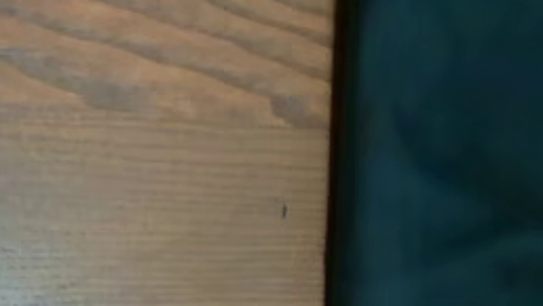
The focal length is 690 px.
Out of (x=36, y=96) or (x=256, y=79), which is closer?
(x=36, y=96)

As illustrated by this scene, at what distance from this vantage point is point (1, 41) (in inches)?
8.85

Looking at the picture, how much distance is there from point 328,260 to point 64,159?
5.40 inches

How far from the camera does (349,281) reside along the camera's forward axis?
0.316 meters

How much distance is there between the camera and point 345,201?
311 mm

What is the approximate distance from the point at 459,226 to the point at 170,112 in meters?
0.152

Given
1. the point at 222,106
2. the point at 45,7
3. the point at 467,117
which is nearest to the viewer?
the point at 45,7

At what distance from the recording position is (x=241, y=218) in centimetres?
29.2

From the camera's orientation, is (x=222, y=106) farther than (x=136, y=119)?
Yes

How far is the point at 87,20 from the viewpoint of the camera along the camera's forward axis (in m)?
0.241

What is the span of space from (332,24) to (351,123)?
0.043 m

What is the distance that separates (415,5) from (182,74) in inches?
4.40

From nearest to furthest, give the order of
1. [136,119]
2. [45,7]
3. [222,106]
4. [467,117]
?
1. [45,7]
2. [136,119]
3. [222,106]
4. [467,117]

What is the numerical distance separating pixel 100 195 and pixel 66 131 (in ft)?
0.091

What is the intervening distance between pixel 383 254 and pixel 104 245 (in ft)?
0.423

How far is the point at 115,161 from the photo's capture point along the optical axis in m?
0.255

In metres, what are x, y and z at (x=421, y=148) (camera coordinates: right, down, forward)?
(0.065, -0.001, 0.320)

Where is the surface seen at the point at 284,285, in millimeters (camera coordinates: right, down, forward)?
(5, 60, 311)

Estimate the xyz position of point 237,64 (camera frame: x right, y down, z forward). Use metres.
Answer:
(-0.015, -0.035, 0.279)

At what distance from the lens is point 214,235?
0.286 m

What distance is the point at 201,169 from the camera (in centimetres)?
27.8

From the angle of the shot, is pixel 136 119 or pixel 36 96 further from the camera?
pixel 136 119

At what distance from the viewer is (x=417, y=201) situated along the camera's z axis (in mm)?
322
